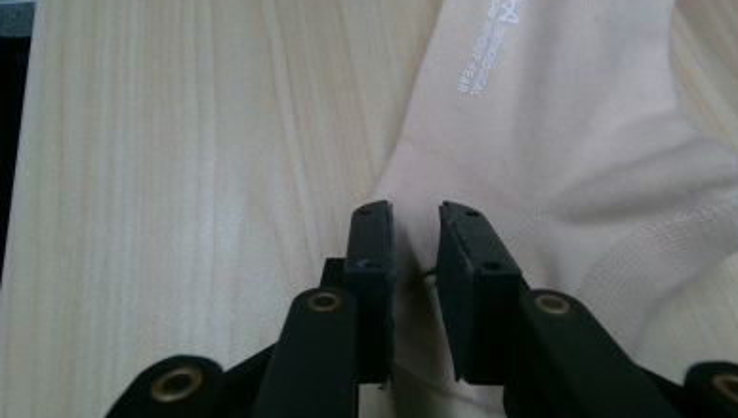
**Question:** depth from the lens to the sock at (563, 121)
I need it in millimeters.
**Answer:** around 111mm

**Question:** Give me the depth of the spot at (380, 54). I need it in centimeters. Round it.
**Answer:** around 14cm

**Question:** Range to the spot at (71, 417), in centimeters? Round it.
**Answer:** around 10cm

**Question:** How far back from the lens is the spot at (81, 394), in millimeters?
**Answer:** around 103mm

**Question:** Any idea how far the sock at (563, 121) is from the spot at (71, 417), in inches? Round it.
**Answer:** around 6in

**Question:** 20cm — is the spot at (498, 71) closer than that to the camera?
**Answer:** yes

